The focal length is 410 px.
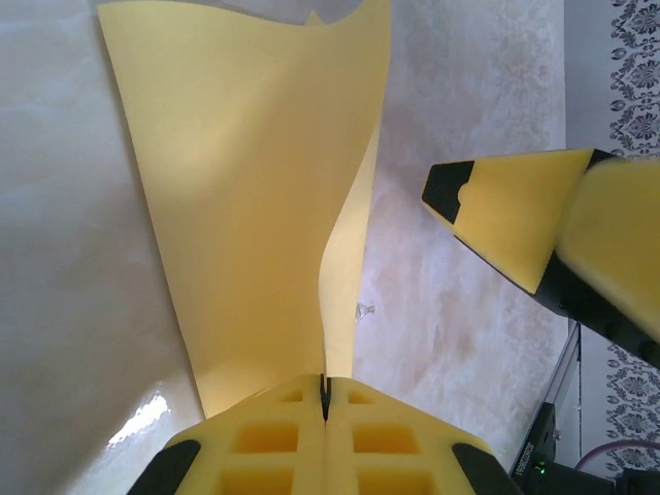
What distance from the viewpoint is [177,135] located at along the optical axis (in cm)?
9.8

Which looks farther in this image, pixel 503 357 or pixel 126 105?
pixel 503 357

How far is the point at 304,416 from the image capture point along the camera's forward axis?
72 millimetres

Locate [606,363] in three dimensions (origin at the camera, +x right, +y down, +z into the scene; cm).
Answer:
(41.1, 16.3, 58.2)

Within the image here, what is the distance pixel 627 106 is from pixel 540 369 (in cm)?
34.2

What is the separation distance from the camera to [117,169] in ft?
0.293

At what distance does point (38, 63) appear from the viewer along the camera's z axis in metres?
0.077

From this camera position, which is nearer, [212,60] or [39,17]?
[39,17]

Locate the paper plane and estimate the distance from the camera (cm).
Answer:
(248, 186), 11.3 cm

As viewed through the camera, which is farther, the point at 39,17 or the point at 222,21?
the point at 222,21

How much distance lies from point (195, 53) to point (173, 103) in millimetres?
15

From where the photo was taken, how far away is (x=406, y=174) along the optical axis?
18.7 cm

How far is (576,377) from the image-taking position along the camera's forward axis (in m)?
0.588

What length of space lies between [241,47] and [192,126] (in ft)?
0.093

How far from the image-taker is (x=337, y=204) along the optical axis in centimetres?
14.6

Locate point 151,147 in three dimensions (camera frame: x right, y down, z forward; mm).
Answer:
(-40, -24, 94)

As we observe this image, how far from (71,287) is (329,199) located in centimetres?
8.4

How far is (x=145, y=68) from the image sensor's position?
0.303 feet
